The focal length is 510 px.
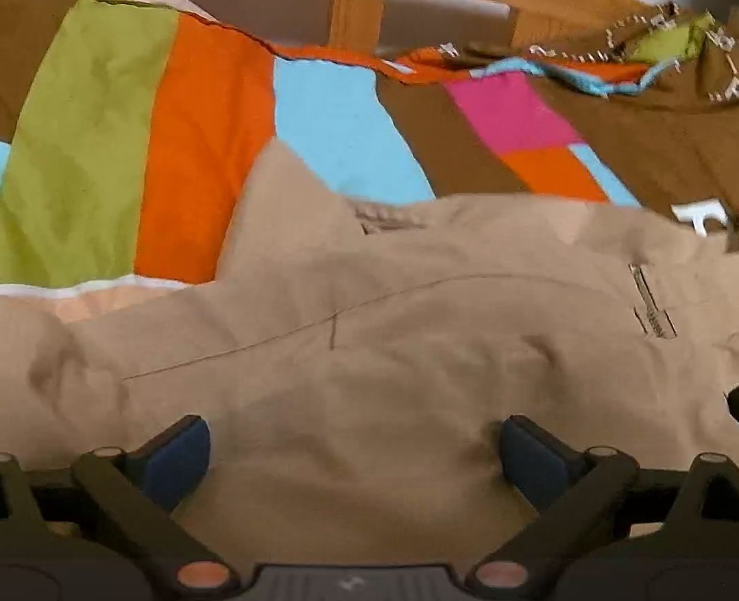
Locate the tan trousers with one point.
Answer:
[417, 350]

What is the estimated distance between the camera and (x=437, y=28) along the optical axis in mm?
445

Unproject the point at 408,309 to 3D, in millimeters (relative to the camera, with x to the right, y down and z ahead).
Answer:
(12, 3, 156)

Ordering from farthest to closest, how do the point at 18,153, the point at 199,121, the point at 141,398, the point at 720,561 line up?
the point at 199,121, the point at 18,153, the point at 141,398, the point at 720,561

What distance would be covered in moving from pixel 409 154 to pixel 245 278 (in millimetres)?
202

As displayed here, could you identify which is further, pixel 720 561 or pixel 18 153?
pixel 18 153

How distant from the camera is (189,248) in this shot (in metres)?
0.238

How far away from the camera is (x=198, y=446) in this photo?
0.123 m

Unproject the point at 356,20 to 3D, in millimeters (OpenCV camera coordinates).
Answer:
(-10, -251, 408)

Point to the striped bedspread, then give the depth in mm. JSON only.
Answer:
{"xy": [88, 138], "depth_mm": 235}

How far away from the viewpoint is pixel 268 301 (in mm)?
156

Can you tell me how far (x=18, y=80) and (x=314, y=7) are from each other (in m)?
0.275

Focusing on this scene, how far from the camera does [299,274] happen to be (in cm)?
15.8

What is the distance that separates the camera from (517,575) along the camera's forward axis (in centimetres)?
5.8

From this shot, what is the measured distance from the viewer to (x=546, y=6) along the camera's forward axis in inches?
17.37

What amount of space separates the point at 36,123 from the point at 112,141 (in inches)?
1.80

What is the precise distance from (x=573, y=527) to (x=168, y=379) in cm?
12.0

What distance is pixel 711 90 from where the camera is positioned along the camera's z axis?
1.292 feet

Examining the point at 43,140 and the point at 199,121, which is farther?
the point at 199,121
